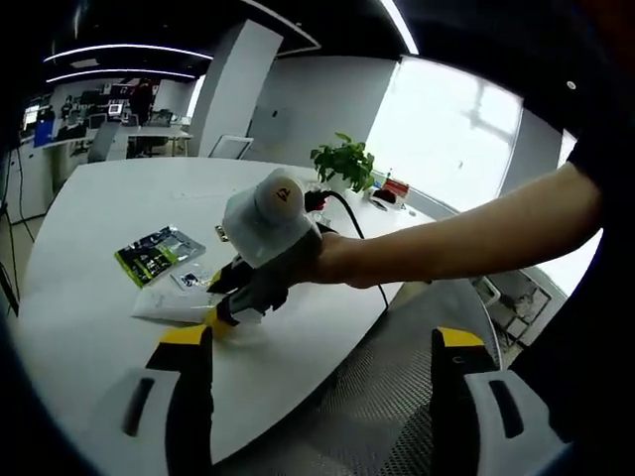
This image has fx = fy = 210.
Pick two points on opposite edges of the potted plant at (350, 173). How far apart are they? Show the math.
Real span: about 31.2 cm
Endpoints: (331, 144), (361, 190)
Span in the image = sqrt((361 - 331)^2 + (190 - 144)^2) = 55 px
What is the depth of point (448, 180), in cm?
210.2
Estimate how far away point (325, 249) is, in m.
0.186
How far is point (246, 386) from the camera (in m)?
0.180
